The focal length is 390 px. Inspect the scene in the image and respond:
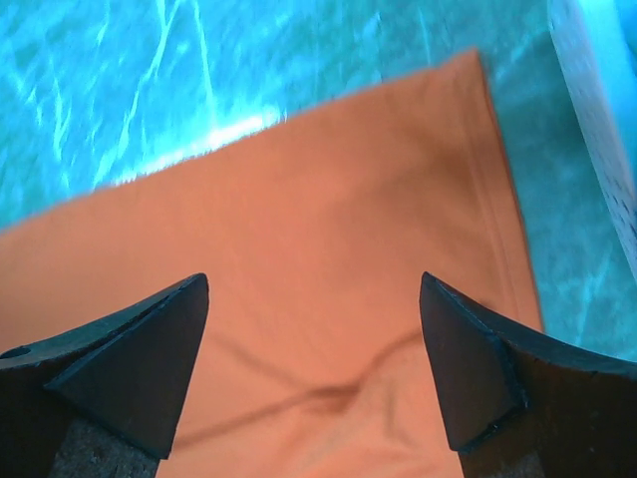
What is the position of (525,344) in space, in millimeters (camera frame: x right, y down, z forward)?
(44, 22, 81)

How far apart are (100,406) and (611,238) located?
0.851ft

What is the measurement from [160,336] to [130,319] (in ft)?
0.04

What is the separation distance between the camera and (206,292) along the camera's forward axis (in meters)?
0.15

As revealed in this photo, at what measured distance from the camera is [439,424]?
0.28 metres

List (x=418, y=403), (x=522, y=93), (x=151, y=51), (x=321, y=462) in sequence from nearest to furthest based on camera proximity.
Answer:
(x=522, y=93), (x=151, y=51), (x=418, y=403), (x=321, y=462)

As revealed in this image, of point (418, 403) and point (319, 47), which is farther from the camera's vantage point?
point (418, 403)

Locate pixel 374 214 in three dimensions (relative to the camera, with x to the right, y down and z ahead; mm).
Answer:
(34, -15, 236)

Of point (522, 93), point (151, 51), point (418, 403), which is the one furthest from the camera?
point (418, 403)

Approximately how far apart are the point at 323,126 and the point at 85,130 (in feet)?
0.49

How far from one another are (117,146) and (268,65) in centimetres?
10.9

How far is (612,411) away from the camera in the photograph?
0.163ft

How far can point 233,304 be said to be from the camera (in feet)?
0.88

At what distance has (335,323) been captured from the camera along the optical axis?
262 mm

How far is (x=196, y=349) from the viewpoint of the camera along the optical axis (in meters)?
0.14

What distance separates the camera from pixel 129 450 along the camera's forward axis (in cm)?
9.3

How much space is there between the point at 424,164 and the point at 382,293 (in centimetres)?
8.5

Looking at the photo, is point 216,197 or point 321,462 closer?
point 216,197

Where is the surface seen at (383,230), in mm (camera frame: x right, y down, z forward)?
(40, -6, 239)

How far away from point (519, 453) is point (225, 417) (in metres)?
0.27

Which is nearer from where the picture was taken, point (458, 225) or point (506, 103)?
point (506, 103)

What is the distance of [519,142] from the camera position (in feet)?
0.70

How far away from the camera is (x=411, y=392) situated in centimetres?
27.0
